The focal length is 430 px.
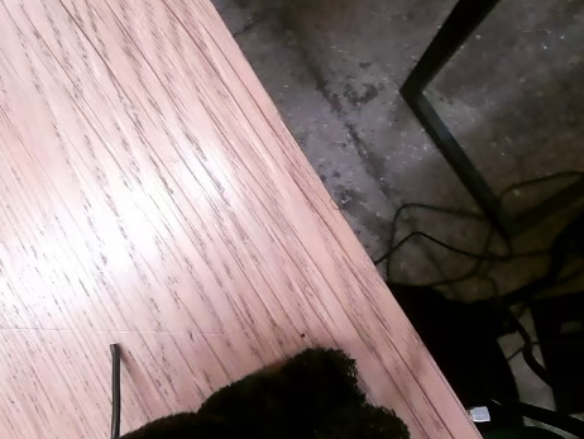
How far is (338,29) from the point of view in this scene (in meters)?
0.45

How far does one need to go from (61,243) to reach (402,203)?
0.40m

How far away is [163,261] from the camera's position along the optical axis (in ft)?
0.32

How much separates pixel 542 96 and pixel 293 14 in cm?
26.3

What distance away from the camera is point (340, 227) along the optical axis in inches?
3.96

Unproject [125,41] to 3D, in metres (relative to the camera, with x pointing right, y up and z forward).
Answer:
(-0.039, 0.042, 0.097)

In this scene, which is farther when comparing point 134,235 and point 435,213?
point 435,213

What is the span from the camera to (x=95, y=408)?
9.5 centimetres

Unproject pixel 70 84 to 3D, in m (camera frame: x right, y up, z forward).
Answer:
(-0.052, 0.032, 0.097)

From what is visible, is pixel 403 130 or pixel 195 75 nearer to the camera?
pixel 195 75

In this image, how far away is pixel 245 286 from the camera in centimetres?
9.8

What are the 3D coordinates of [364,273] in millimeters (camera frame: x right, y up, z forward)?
(17, -13, 100)

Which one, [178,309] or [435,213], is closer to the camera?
[178,309]

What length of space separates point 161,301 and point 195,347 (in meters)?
0.01

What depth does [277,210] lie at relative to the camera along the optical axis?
0.10m

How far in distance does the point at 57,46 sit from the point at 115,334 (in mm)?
69

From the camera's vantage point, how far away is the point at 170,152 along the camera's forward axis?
9.7 centimetres

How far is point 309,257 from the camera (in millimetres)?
99

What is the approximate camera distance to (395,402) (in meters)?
0.10

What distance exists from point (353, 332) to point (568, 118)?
0.45 metres

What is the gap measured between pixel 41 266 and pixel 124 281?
2.0cm
